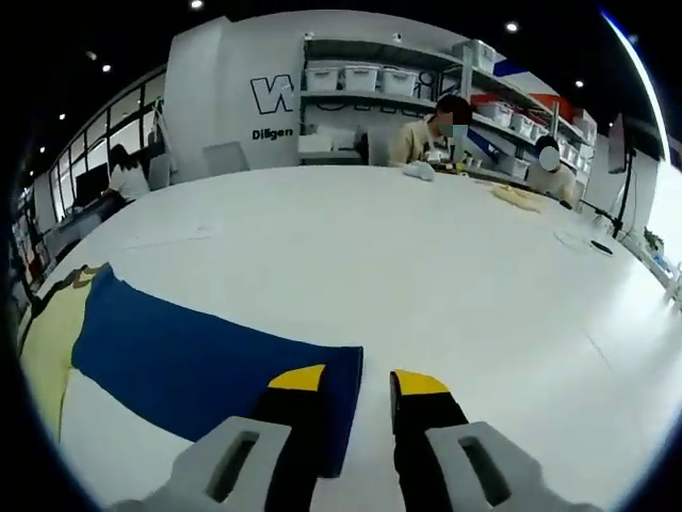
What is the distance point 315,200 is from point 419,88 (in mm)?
2489

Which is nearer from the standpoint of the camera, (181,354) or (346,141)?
(181,354)

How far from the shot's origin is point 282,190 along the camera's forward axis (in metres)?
0.486

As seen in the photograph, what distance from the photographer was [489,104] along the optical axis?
156.7 cm

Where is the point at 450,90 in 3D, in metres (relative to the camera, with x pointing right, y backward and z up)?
(1.135, -1.840, 2.077)

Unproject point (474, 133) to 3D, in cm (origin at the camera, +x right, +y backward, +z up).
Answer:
(150.9, -213.6, 166.0)

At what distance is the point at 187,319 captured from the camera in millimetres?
155

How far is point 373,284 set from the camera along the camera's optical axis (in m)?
0.212

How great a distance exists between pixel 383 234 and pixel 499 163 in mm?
3004

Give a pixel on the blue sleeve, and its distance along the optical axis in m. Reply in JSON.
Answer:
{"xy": [203, 363], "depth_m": 0.124}

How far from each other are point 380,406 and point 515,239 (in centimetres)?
37.4

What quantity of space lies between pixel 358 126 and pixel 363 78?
73.1cm

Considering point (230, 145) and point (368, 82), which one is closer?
point (368, 82)

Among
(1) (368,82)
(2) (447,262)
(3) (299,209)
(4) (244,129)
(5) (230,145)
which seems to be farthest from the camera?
(4) (244,129)

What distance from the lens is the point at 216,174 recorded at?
4.723 feet

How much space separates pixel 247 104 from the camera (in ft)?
5.631

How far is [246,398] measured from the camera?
0.109 meters

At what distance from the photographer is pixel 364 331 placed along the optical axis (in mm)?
164
